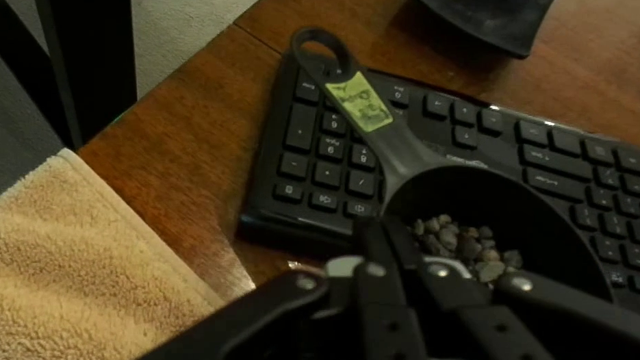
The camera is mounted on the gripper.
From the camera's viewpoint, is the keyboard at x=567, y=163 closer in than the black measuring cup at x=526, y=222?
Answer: no
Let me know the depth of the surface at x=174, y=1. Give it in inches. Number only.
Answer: 52.8
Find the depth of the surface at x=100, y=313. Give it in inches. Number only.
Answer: 8.7
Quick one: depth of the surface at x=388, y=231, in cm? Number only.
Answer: 15.7
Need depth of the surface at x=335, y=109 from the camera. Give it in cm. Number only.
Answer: 30.3
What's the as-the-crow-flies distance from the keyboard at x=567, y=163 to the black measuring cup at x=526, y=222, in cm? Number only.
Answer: 16.6
